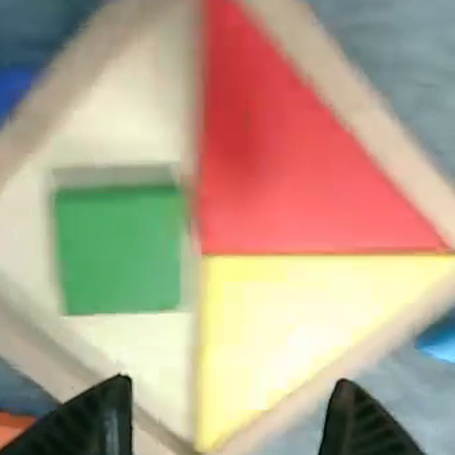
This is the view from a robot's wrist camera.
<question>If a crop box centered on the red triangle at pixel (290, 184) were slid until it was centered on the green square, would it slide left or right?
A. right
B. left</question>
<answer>B.</answer>
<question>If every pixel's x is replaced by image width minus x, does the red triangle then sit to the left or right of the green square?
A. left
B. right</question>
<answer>A.</answer>
